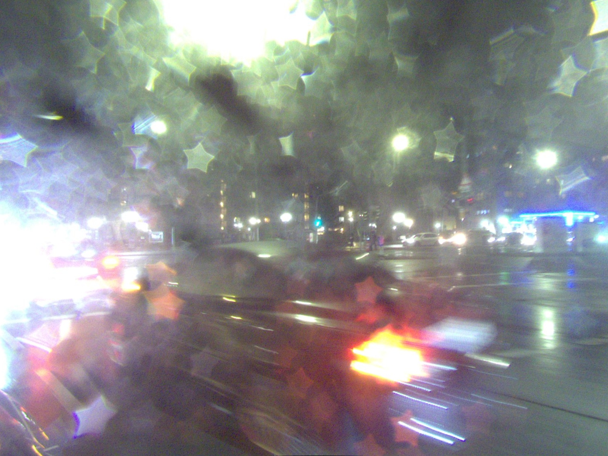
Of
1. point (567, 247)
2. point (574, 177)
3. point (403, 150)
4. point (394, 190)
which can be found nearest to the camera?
point (567, 247)

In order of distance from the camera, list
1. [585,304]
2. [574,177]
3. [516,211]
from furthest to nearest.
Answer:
1. [574,177]
2. [516,211]
3. [585,304]

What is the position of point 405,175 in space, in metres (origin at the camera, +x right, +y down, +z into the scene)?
(14.69, -7.30, 53.82)

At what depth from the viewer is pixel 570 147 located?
7654cm

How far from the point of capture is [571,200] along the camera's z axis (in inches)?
3025

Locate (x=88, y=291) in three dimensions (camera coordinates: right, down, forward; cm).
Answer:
(-432, 123, 784)

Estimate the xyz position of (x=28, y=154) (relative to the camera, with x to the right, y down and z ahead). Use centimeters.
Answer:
(-2736, -717, 3899)

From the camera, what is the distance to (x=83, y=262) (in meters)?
7.82

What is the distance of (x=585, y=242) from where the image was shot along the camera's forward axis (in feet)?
70.1

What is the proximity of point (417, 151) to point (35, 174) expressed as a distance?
46.9 m

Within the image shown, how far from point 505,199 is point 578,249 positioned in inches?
2123

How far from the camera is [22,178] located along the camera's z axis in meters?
41.0

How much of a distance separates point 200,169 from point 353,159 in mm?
41086

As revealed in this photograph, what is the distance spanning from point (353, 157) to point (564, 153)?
4472 cm

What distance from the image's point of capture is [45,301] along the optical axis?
7.39 m

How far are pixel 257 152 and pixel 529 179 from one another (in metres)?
56.6

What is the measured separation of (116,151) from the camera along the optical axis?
150 ft

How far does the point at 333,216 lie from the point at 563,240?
36.2 metres

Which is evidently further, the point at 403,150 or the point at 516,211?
the point at 516,211

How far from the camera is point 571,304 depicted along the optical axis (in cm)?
741

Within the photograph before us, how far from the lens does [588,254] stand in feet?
68.0

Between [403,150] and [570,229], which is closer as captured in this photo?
[570,229]

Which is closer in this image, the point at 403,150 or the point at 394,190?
the point at 403,150
